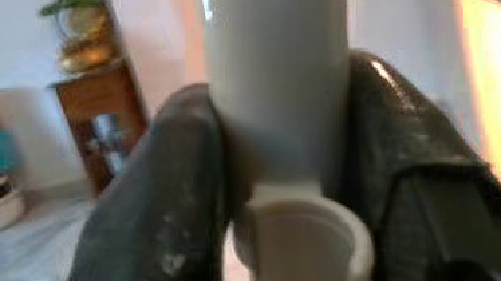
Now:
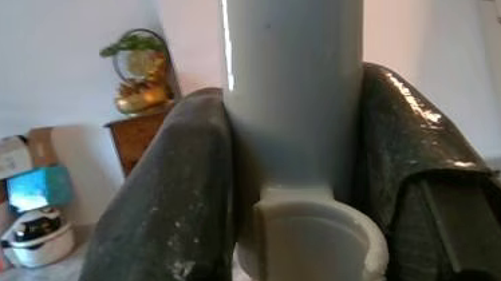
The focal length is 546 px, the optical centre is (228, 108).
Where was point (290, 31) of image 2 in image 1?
moved
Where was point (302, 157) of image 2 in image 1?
moved
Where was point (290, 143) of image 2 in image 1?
moved
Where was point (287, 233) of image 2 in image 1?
on the gripper
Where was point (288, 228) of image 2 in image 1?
on the gripper
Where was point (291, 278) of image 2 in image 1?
on the gripper
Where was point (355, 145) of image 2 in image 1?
on the gripper
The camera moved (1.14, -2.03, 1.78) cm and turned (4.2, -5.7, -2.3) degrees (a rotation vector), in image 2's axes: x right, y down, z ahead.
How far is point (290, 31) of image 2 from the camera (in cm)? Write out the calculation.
In image 1: it moved, so can't triangulate
Depth by eye ≈ 7.4 cm
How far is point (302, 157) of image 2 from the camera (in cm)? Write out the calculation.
In image 1: it moved, so can't triangulate
Depth by eye ≈ 7.8 cm
